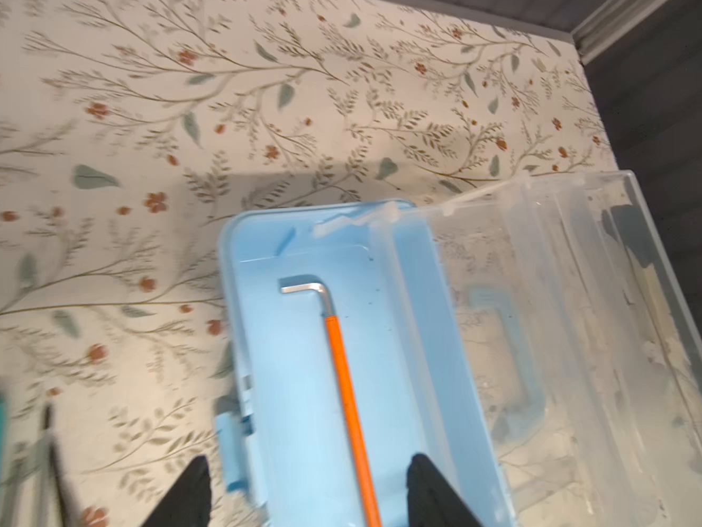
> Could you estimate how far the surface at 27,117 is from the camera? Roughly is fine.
23 cm
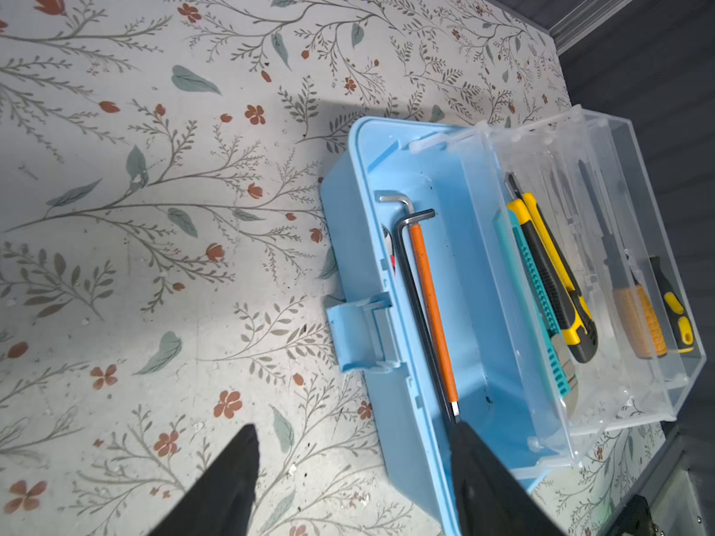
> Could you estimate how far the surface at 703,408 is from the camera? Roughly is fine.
52 cm
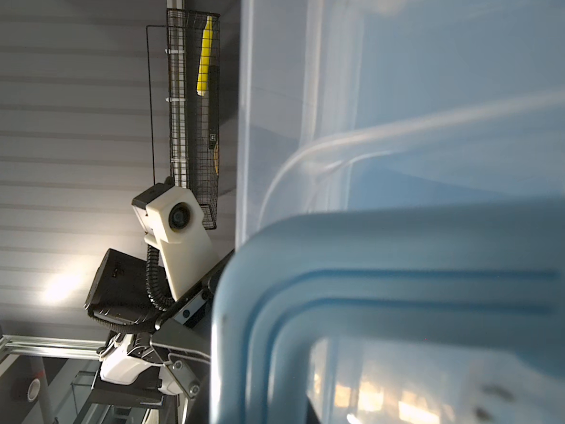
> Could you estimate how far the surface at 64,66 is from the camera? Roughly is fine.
65 cm
